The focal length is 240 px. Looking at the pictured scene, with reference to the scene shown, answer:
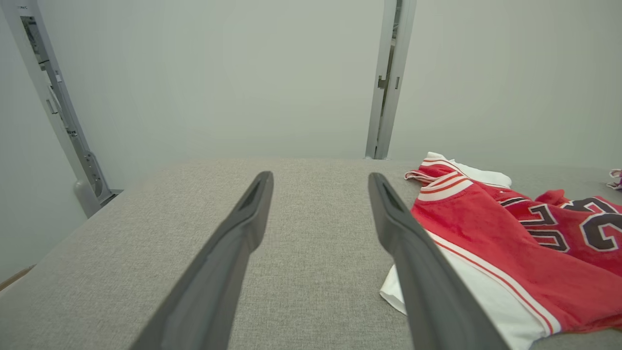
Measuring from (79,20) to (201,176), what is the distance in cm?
64.4

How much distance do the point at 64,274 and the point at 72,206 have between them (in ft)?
1.656

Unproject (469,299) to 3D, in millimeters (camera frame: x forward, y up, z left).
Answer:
(54, -31, -37)

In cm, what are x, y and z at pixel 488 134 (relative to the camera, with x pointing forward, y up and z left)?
(76.6, 10.8, -58.4)

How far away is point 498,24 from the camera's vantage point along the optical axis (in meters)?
0.618

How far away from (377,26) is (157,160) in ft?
2.685

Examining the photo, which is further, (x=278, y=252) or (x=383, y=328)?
(x=278, y=252)

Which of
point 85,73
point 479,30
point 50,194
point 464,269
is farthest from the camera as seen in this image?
point 85,73

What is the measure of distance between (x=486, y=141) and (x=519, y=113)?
4.91 inches

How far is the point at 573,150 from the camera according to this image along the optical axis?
79.2cm

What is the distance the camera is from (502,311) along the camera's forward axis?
0.193m

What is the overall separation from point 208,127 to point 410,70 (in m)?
0.641

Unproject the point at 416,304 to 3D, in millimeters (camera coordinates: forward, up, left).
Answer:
(61, -36, -27)

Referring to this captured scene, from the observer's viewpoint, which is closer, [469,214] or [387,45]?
[469,214]

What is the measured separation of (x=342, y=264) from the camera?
0.822ft

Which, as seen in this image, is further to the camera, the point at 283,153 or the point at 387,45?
the point at 283,153

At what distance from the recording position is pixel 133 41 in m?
0.646

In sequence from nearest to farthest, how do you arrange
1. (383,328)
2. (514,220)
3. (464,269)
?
(383,328), (464,269), (514,220)

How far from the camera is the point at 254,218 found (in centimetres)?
8.2

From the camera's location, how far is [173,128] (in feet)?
2.522

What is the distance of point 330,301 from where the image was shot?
0.217 meters

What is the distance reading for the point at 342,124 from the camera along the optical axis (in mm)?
759

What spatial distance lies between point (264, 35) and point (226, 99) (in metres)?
0.217
